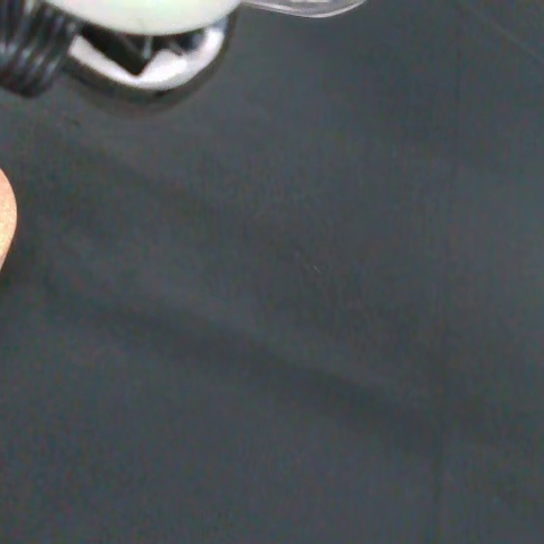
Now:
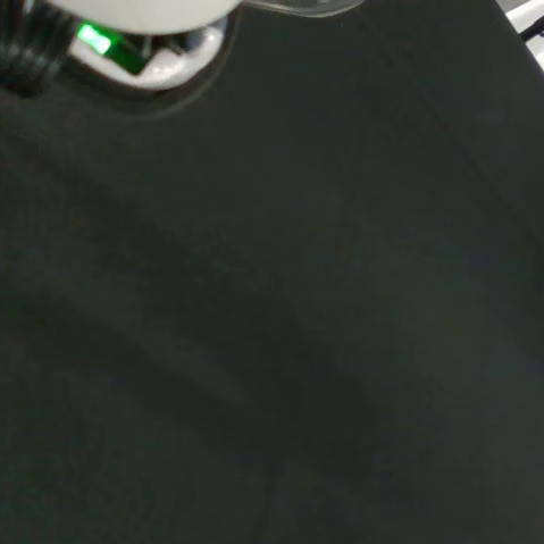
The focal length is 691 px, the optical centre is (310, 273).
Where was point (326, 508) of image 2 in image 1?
[500, 481]
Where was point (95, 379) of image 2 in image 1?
[230, 383]
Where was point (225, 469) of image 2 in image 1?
[381, 454]
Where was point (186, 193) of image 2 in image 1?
[282, 187]
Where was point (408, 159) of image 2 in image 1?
[508, 106]
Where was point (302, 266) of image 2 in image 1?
[417, 236]
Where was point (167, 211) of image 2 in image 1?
[266, 208]
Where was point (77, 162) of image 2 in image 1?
[170, 178]
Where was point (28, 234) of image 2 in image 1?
[138, 254]
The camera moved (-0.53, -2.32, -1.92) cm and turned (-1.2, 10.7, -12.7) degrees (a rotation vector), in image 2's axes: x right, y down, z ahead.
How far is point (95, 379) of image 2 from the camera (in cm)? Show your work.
Match in image 1: (230, 383)
Lens distortion: small
Corrected for the turn = (230, 383) rotated by (1.2, -10.7, 12.7) degrees = (74, 337)
Parallax in y = 337 − 379 = -42 px
Pixels from centre = 337 − 273 = 64 px
Depth = (focal length × move down − pixels from centre × move ahead) / parallax = (691 × (-2.32) − 64 × (-1.92)) / (-42) = (-1603.12 − (-122.88)) / (-42) = -1480.24 / (-42) = 35.2 cm
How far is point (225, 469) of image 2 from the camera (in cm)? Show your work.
Match in image 1: (381, 454)
Lens distortion: small
Corrected for the turn = (381, 454) rotated by (1.2, -10.7, 12.7) degrees = (213, 436)
Parallax in y = 436 − 469 = -33 px
Pixels from centre = 436 − 273 = 163 px
Depth = (focal length × move down − pixels from centre × move ahead) / parallax = (691 × (-2.32) − 163 × (-1.92)) / (-33) = (-1603.12 − (-312.96)) / (-33) = -1290.16 / (-33) = 39.1 cm
